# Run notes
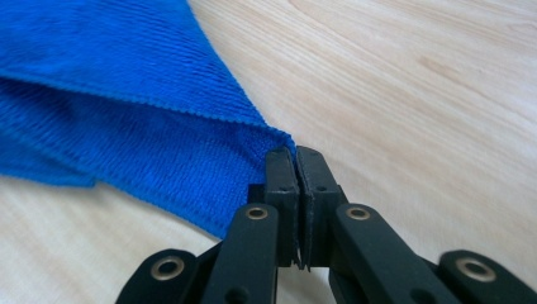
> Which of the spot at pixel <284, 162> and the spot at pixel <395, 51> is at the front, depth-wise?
the spot at pixel <284, 162>
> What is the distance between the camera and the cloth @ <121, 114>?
119 millimetres
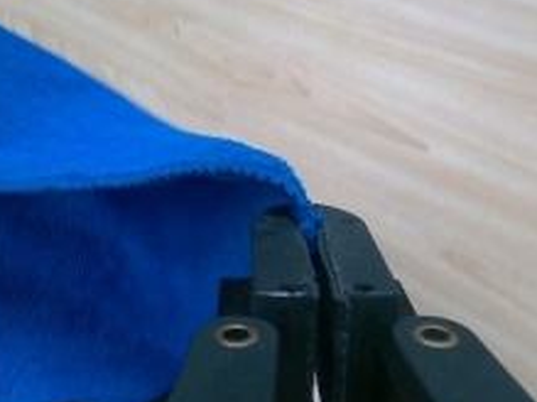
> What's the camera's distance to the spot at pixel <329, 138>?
275 millimetres
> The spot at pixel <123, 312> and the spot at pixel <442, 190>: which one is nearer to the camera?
the spot at pixel <123, 312>
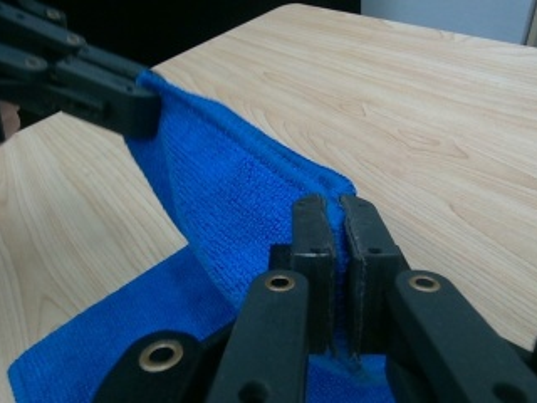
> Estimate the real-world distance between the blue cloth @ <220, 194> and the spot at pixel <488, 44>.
380 millimetres
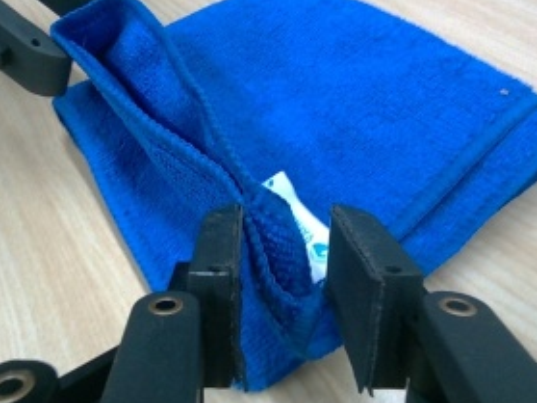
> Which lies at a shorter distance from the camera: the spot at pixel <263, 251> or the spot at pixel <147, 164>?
the spot at pixel <263, 251>
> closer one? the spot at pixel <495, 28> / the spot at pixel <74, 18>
the spot at pixel <74, 18>
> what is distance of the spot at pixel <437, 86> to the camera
155 millimetres
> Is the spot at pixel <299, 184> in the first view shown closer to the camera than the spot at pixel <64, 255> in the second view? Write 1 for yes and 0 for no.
1
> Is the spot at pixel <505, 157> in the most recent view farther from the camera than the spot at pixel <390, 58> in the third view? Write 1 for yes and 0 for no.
0
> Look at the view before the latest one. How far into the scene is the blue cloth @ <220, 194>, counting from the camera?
133 millimetres
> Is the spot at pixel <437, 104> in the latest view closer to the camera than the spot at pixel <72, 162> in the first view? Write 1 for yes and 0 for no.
0
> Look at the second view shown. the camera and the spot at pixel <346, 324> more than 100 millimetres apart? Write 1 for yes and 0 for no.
0
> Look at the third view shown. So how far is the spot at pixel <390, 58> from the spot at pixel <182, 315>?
341 millimetres
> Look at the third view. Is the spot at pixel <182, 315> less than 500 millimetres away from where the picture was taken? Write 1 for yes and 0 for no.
1
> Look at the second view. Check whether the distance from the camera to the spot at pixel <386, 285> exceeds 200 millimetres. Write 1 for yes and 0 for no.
0
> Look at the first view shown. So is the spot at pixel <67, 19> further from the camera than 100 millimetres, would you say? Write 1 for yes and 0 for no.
1
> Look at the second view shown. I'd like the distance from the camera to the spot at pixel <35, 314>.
196 millimetres
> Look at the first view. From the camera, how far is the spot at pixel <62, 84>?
113 millimetres
